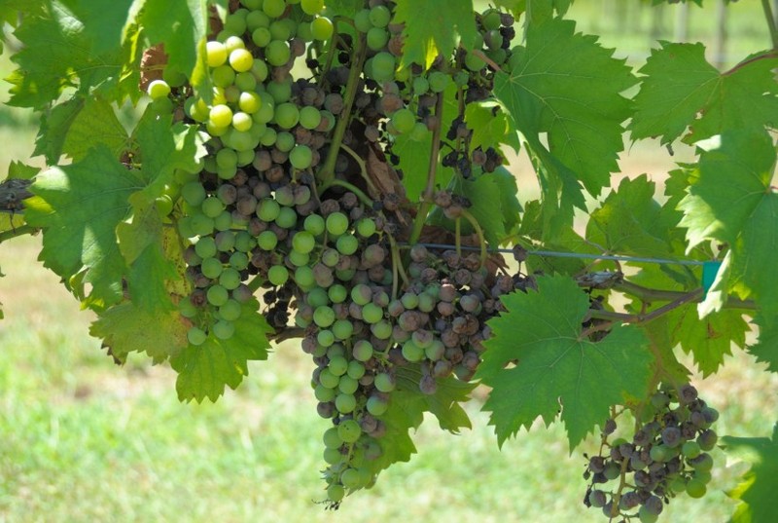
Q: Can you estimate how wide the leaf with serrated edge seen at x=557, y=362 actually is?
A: About 10.9 centimeters
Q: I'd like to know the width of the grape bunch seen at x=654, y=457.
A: About 7.8 centimeters
